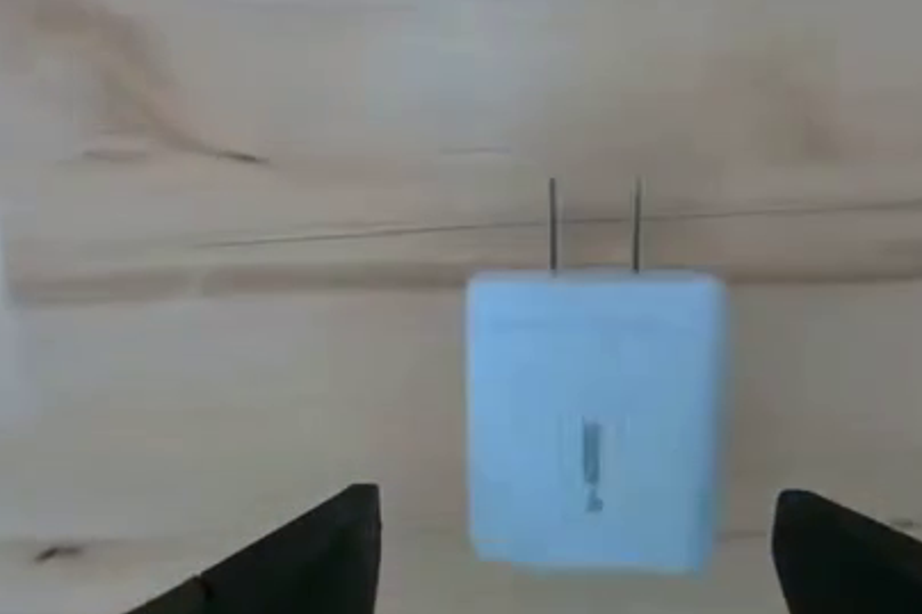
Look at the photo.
**Question:** What distance separates the white plug adapter from the camera in inches? Just the number.
**Answer:** 4.4

**Question:** Ignore everything else; how wide is the white plug adapter in inches? Just the number.
**Answer:** 1.5

